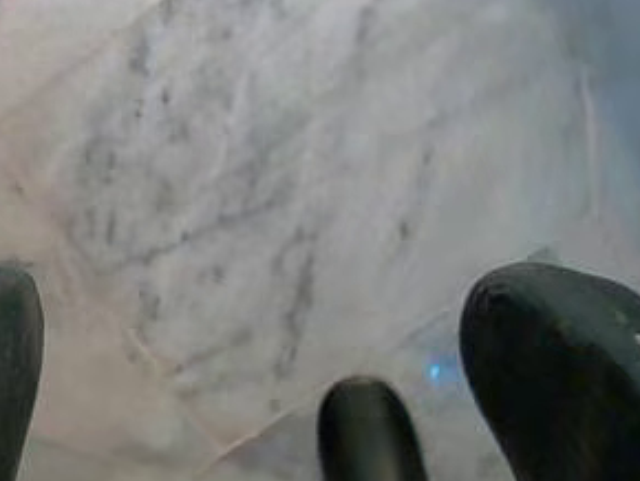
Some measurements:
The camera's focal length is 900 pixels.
- point (135, 431) depth estimate: 66.9 cm.
- depth to point (480, 204): 67.6 cm.
- point (268, 49) depth value: 68.0 cm.
- depth reading for point (446, 435): 66.9 cm.
- point (442, 100) depth from viewpoint: 67.9 cm.
- line length point (480, 204) to point (268, 49): 19.5 cm.
